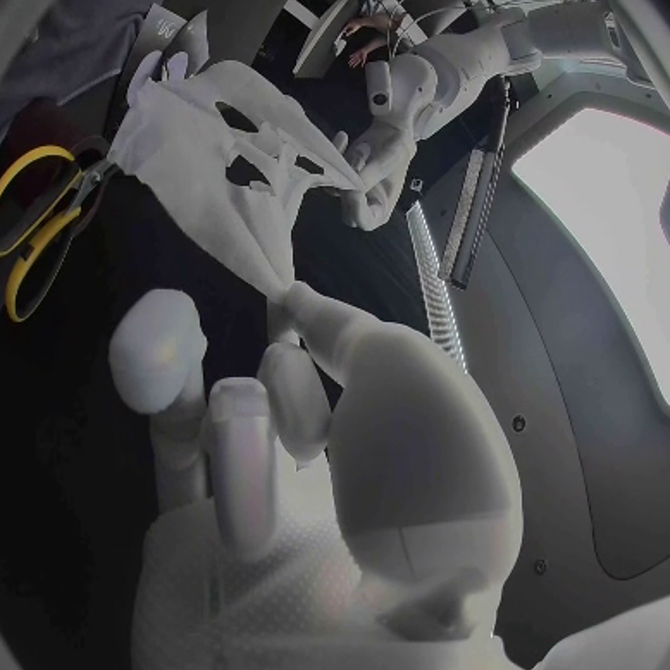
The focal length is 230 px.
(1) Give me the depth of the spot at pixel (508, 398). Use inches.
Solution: I'd say 46.6 inches.
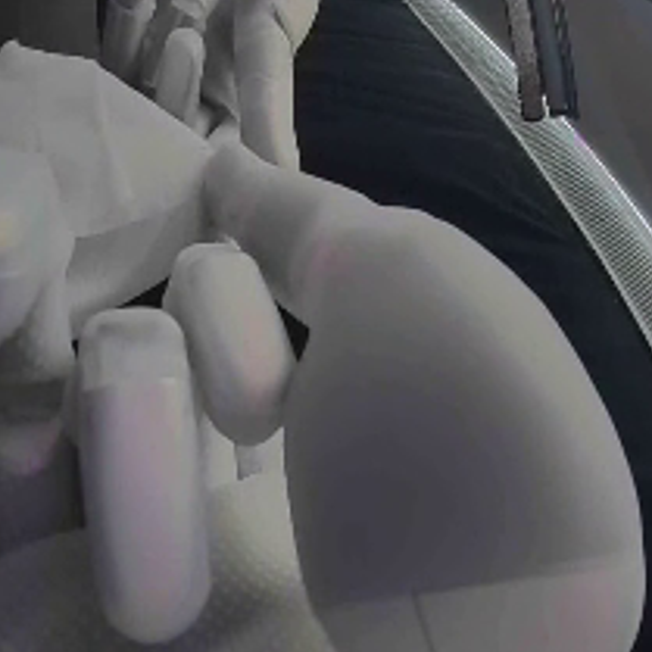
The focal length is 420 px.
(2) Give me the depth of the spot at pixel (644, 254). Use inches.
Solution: I'd say 54.6 inches.
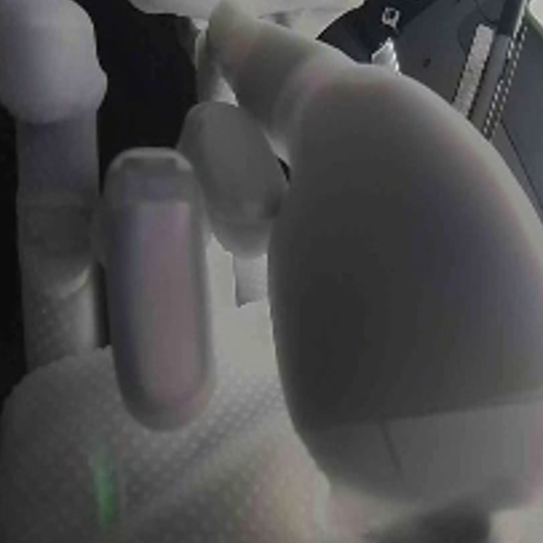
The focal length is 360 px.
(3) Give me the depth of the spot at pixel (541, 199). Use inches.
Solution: I'd say 54.5 inches.
